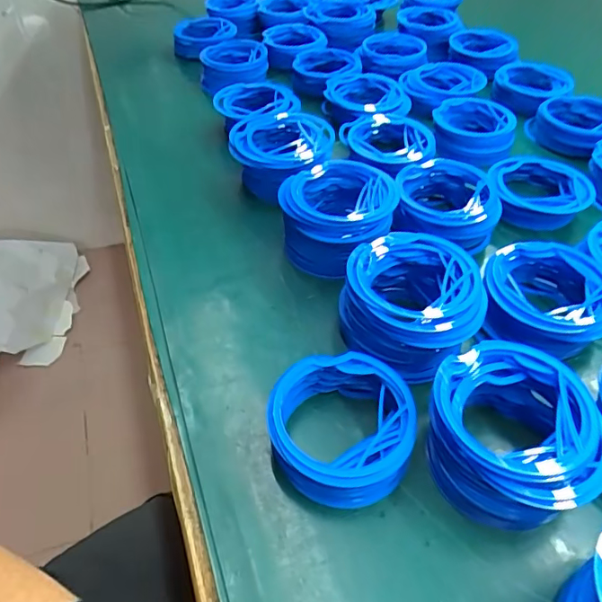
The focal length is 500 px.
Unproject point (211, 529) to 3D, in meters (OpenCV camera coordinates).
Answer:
(-0.056, 0.144, 0.316)

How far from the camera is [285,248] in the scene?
494mm

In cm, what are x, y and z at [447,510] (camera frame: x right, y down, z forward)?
(9.6, 13.7, 32.8)

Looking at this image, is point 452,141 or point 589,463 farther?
point 452,141

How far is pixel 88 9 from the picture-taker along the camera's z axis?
3.363 ft

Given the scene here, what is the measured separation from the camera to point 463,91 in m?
0.681

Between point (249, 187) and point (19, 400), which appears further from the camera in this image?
point (19, 400)

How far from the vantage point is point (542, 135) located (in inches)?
25.84

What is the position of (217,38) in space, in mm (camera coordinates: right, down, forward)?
(-124, -391, 749)

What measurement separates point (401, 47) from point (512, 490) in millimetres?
693

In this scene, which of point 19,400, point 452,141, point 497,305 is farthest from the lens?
point 19,400

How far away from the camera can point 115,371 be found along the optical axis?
133.6cm

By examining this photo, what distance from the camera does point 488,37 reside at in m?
0.777

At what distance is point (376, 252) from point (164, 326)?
192mm

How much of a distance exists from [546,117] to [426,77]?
17.8 centimetres

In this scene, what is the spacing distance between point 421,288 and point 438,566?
0.749ft

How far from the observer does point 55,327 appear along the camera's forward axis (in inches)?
53.22

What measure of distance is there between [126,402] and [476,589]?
1179mm

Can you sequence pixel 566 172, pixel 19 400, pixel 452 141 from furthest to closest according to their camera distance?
1. pixel 19 400
2. pixel 452 141
3. pixel 566 172

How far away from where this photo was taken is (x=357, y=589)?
295 mm

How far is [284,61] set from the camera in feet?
2.607

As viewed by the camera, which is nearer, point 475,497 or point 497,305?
point 475,497

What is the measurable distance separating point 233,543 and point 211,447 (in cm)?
6.9
